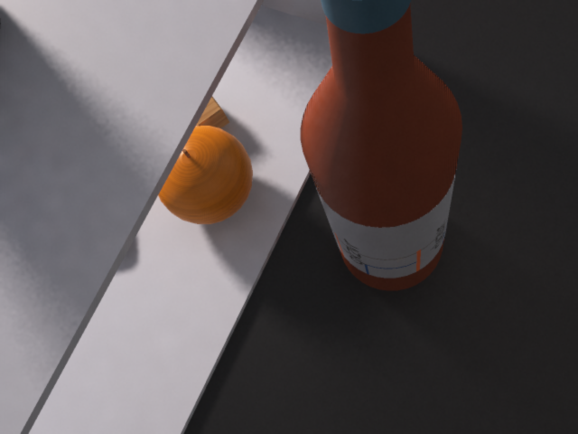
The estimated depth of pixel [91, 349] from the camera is 48 centimeters.
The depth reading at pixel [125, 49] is 32 centimeters.
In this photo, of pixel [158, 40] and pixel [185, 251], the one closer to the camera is pixel [158, 40].
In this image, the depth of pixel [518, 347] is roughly 44 centimeters.
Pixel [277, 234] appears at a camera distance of 49 centimeters.
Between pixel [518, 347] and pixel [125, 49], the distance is 32 centimeters.
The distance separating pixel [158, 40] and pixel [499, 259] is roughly 28 centimeters.
